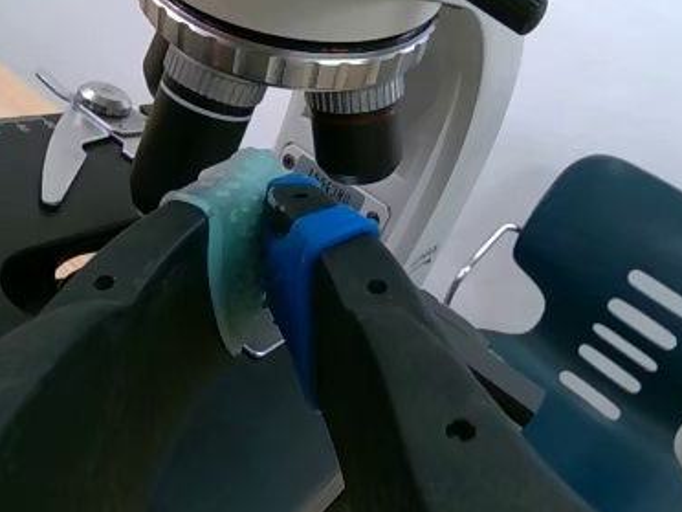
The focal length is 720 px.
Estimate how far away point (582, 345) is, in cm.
116.1
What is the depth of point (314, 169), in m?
0.256
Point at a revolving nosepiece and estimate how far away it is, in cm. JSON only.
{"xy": [285, 44], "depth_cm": 13.9}
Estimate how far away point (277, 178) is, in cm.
12.6
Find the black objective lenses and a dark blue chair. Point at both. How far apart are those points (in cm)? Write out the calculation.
Black objective lenses: at (360, 133), depth ≈ 16.3 cm
Dark blue chair: at (668, 320), depth ≈ 105.6 cm
Gap across the image ≈ 53.6 cm
Depth gap = 105.6 - 16.3 = 89.3 cm
Distance = √(gap across the image² + depth gap²) = √(53.6² + 89.3²) = 104.2 cm
